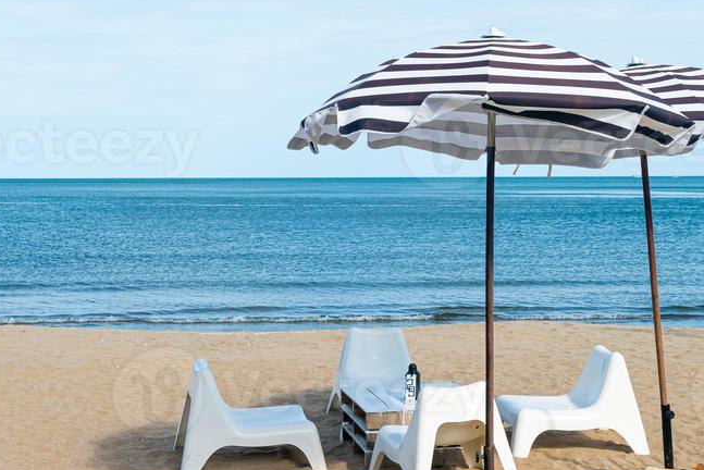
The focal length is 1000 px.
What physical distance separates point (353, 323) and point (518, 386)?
26.1 ft

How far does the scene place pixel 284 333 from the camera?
15.6 m

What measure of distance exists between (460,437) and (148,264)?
1018 inches

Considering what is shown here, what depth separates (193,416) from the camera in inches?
280

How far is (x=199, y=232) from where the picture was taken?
4803 centimetres

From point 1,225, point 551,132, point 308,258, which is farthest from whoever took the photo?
point 1,225

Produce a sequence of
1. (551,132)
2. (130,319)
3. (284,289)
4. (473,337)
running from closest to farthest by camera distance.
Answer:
1. (551,132)
2. (473,337)
3. (130,319)
4. (284,289)

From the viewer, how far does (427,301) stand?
23110 mm

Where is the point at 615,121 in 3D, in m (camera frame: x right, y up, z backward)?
(1.34, 0.59, -5.32)

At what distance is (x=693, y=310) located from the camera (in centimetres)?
2106

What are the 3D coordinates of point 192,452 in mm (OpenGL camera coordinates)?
(-1145, -1541, -7114)

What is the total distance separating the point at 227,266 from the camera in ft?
104

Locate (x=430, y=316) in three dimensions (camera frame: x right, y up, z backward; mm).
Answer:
(1474, -1565, -19909)

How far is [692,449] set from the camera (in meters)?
8.15

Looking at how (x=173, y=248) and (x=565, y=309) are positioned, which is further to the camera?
(x=173, y=248)

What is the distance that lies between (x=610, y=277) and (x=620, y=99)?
24.5m

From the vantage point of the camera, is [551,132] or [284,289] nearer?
[551,132]

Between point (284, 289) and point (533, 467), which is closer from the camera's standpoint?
point (533, 467)

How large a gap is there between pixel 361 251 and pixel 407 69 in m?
32.5

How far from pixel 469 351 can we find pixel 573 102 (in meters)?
8.61

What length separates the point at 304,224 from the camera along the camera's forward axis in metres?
55.3

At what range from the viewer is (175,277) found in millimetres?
27904

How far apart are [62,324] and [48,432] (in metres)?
10.6
